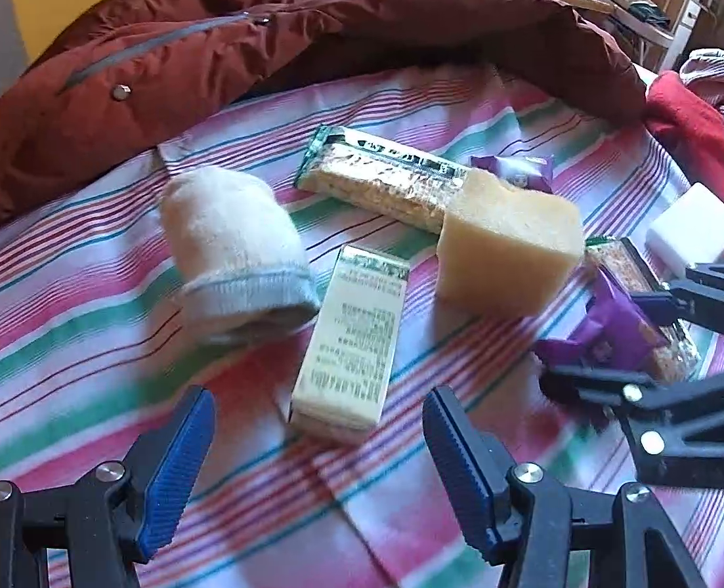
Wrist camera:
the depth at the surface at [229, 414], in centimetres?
I'd estimate 15.2 centimetres.
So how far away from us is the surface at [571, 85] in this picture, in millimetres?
Around 312 millimetres.
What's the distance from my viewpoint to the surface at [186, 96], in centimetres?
Roughly 21.6 centimetres.
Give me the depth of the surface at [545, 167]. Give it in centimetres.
The surface at [545, 167] sits about 22.2 centimetres away.
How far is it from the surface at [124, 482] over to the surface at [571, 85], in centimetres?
Straight line: 42.4 centimetres.
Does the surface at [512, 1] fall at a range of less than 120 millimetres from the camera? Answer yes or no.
no
